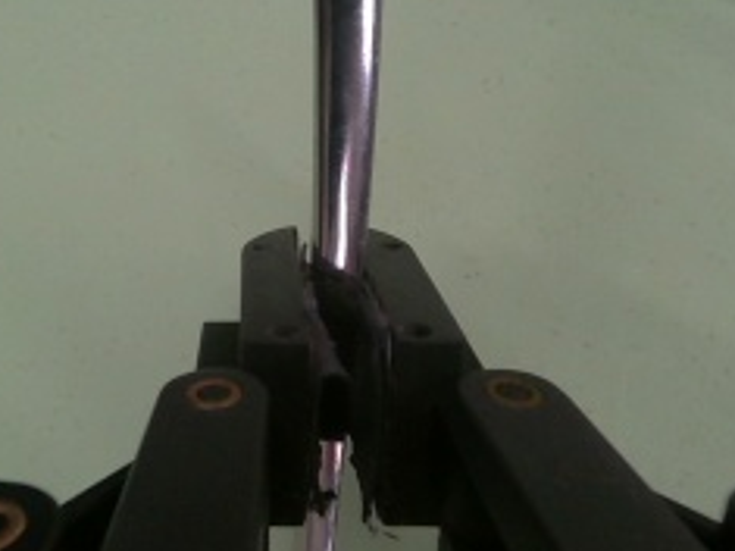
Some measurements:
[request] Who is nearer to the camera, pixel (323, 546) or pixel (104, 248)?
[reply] pixel (323, 546)
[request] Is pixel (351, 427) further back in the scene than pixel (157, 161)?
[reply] no
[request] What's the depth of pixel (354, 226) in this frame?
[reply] ~9 cm
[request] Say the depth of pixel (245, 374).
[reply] ~7 cm
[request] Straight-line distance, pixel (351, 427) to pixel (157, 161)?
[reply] ~10 cm
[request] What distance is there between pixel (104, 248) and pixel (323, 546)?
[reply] ~8 cm
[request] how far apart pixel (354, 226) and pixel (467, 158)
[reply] ~6 cm
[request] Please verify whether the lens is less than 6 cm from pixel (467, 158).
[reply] no
